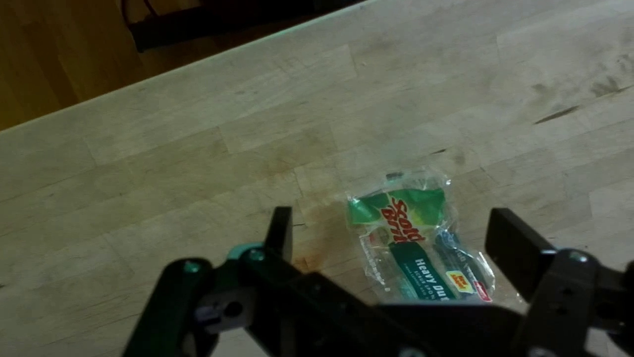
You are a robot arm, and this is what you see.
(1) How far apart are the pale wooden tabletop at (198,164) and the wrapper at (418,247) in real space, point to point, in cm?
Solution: about 17.0cm
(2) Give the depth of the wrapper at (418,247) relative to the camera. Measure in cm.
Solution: about 26.3cm
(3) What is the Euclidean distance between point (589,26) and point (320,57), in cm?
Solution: about 18.4cm
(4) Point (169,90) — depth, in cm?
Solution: about 24.8cm
